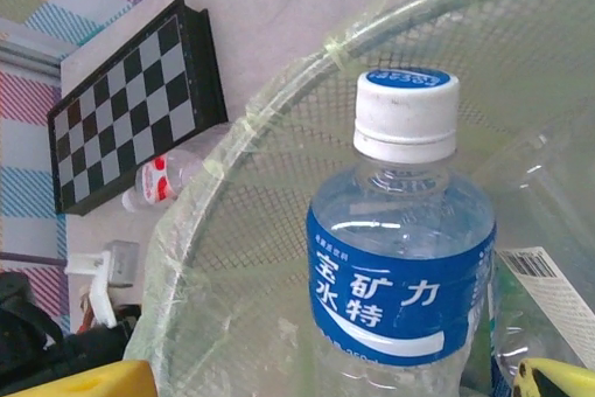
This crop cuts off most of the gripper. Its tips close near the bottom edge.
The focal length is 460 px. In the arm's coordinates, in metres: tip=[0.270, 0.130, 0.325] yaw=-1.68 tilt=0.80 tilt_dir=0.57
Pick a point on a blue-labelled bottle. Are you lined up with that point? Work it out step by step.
Blue-labelled bottle: at (400, 291)
Spot straight below the gripper: (443, 341)
Offset right in the picture: about -0.006 m
Offset up in the picture: about 0.016 m
Picture right, in the arm's axes = (cos(yaw), sin(yaw)) = (cos(-1.68), sin(-1.68)) = (-0.109, -0.994)
Picture up, in the arm's axes = (-sin(yaw), cos(yaw)) = (0.994, -0.109)
Move = offset right * picture right + offset up * picture up = -0.006 * (-0.109, -0.994) + 0.016 * (0.994, -0.109) = (0.017, 0.004) m
New position = tip + move = (0.270, 0.130) + (0.017, 0.004) = (0.287, 0.134) m
Length of the move = sqrt(0.017^2 + 0.004^2) = 0.017 m
Lined up (within 0.02 m)? 0.017 < 0.02, so yes
